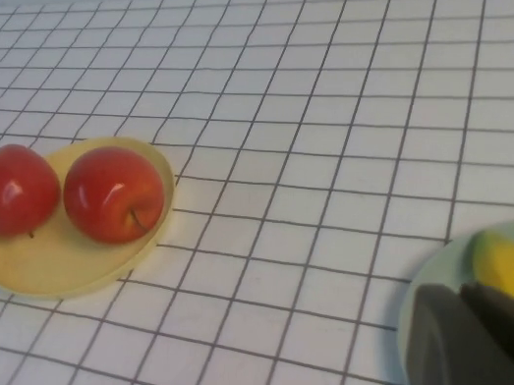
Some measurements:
To put the apple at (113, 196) dead centre, is aiming the camera a bit more to the left the correct fix?
yes
Suppose someone rolled the apple directly at the banana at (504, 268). Would it head toward the right or left of the photo?
right
If paint floods the photo upward from the bottom, does the apple stay clear of it longer than the banana?
yes
Cropping away the upper part of the picture bit by bit, which of the banana or the apple is the last to remain?
the banana
Would the test x > width / 2 evaluate to true for the banana?
yes
